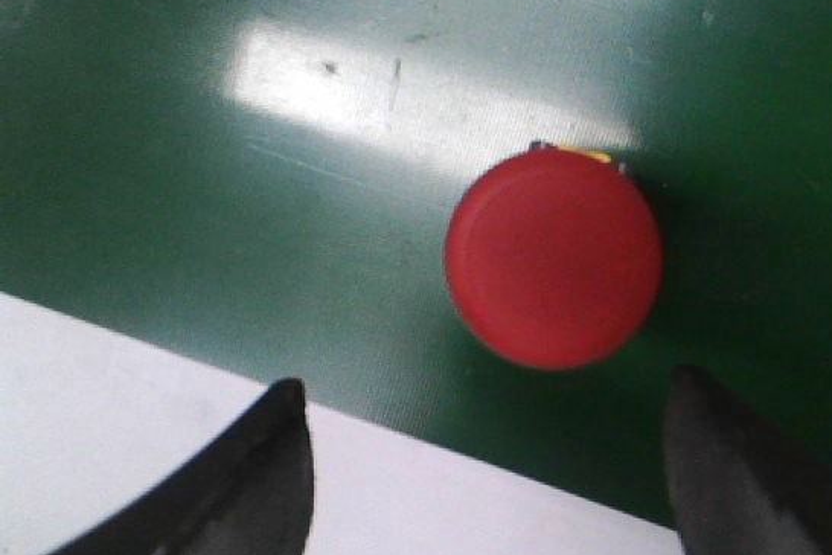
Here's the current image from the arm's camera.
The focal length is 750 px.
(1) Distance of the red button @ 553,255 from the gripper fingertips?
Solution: 3.4 cm
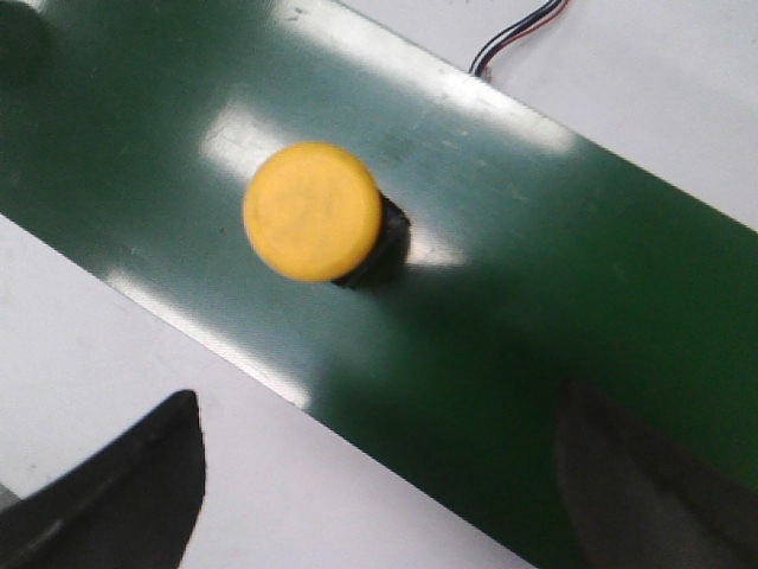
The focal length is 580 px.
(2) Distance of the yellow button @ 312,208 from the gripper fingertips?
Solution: 5.1 cm
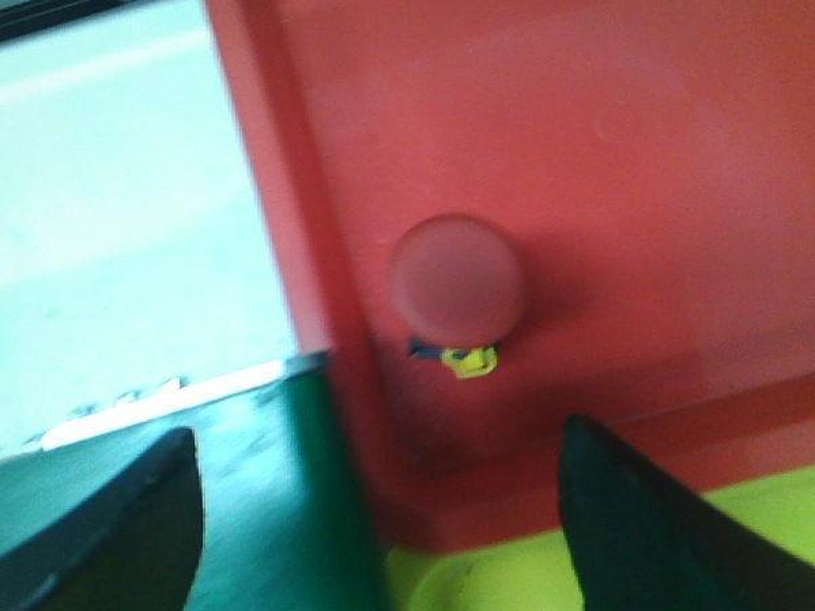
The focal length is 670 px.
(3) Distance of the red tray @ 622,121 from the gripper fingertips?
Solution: 19.2 cm
